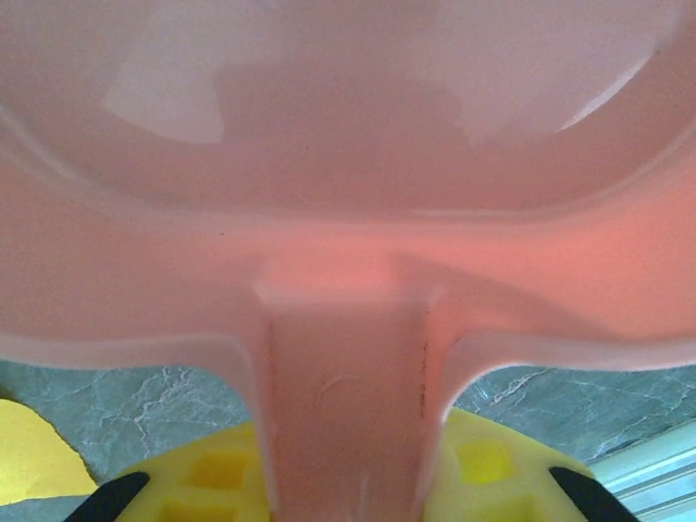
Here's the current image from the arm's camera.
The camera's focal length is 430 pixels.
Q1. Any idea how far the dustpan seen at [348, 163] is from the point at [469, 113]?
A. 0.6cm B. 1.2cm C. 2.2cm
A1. C

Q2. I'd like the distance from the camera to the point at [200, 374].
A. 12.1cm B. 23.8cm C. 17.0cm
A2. A

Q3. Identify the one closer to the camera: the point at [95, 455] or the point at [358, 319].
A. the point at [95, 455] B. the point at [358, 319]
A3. B

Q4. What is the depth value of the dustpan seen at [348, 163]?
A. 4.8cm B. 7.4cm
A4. B

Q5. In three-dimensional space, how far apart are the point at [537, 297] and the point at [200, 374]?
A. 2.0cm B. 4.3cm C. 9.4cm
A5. C

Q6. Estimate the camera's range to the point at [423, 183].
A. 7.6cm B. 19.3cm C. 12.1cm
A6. A

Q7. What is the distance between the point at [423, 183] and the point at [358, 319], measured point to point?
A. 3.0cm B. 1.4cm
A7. A

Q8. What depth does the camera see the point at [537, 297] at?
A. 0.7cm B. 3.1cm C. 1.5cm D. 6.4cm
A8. D

